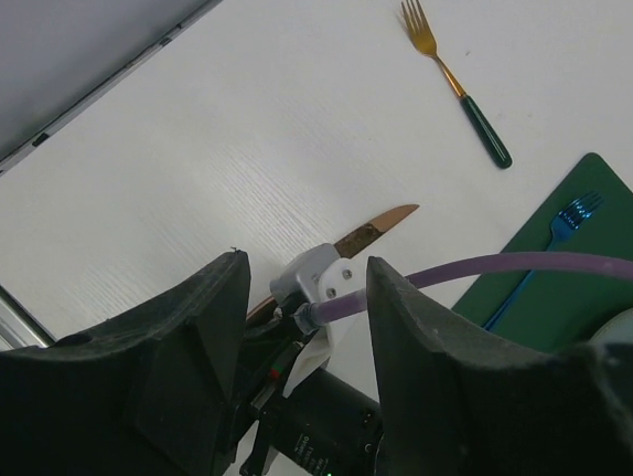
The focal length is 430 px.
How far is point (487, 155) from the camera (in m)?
0.43
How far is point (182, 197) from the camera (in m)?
0.37
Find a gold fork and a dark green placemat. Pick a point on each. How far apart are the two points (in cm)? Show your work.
Gold fork: at (418, 28), depth: about 42.6 cm
Dark green placemat: at (562, 307), depth: about 42.3 cm
Offset in the image plane: about 31.1 cm
Depth offset = 42.6 - 42.3 = 0.3 cm
Distance = sqrt(offset in the image plane^2 + depth offset^2) = sqrt(31.1^2 + 0.3^2) = 31.1 cm
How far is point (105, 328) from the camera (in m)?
0.08
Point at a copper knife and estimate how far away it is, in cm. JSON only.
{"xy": [364, 235], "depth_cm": 39.4}
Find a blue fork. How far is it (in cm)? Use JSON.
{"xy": [565, 224], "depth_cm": 42.9}
